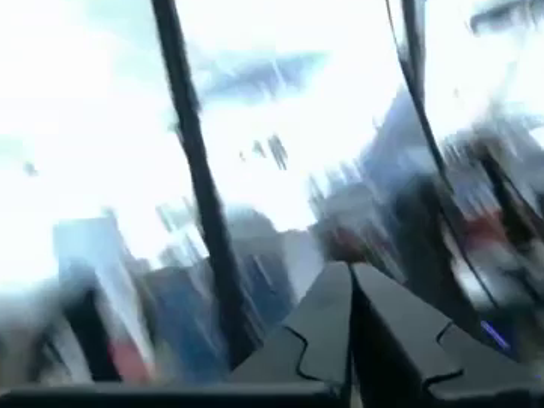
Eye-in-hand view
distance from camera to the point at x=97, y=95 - 286.8 cm.
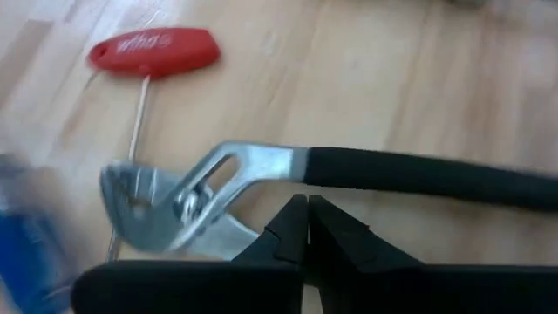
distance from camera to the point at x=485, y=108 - 10.4 cm.
